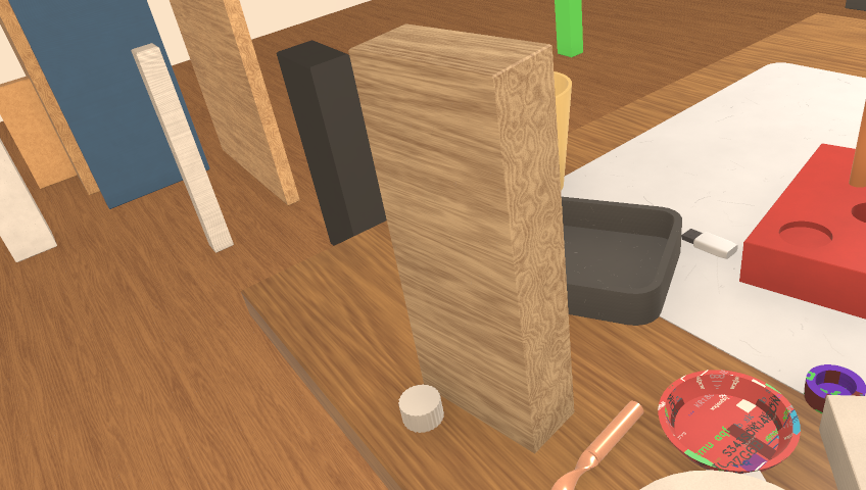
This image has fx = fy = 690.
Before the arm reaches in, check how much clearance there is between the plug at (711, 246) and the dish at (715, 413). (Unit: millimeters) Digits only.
131
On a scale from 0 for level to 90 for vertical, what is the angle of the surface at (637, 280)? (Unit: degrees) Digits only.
0
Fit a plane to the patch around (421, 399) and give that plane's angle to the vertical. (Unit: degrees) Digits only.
90
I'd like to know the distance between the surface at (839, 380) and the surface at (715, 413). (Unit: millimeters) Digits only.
76
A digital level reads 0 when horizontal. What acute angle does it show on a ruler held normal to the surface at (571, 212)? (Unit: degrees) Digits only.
0
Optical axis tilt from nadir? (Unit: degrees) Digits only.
57
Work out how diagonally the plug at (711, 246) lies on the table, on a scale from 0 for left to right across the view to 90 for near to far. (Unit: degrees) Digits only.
51
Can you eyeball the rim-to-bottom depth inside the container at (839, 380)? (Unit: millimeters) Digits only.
10
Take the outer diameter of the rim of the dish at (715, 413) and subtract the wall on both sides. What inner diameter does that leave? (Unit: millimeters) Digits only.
66
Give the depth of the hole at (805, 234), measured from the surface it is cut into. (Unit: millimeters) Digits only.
5
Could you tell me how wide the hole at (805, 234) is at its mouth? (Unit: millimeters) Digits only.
33
